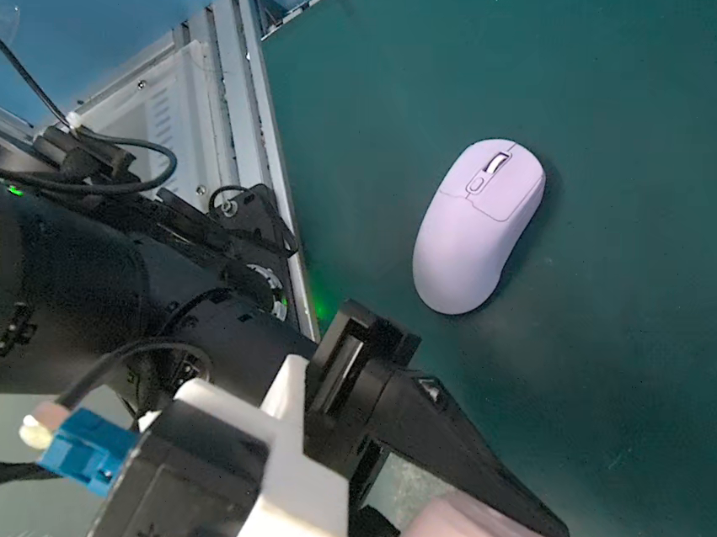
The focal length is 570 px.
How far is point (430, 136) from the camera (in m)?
0.421
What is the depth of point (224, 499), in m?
0.114
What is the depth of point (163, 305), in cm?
20.5
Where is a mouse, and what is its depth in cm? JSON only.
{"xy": [490, 192], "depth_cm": 35.1}
